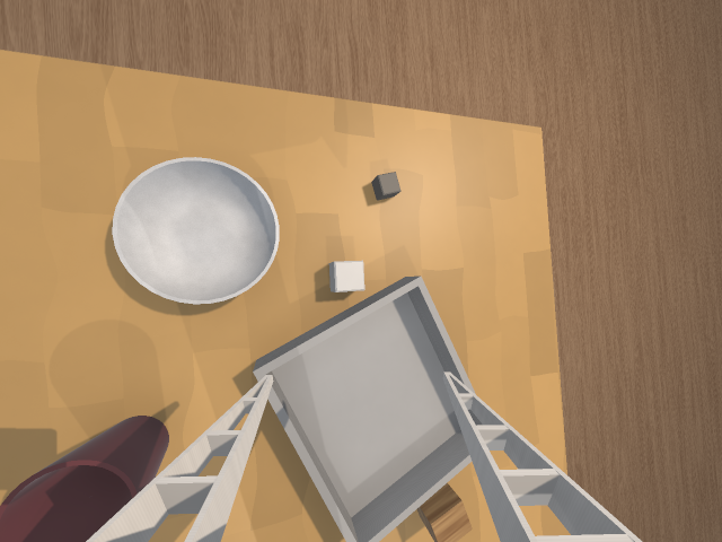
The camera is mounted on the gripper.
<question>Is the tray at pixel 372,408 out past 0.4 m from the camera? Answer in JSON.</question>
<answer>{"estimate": false}</answer>
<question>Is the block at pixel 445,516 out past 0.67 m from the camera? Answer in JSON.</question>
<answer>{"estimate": false}</answer>
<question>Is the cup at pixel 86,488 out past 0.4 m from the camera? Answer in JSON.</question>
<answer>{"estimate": false}</answer>
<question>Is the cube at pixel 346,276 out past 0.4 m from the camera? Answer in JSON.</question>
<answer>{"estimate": false}</answer>
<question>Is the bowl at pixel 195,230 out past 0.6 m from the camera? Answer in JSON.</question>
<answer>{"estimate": false}</answer>
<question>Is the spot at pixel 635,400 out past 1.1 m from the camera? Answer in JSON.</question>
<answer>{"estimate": true}</answer>
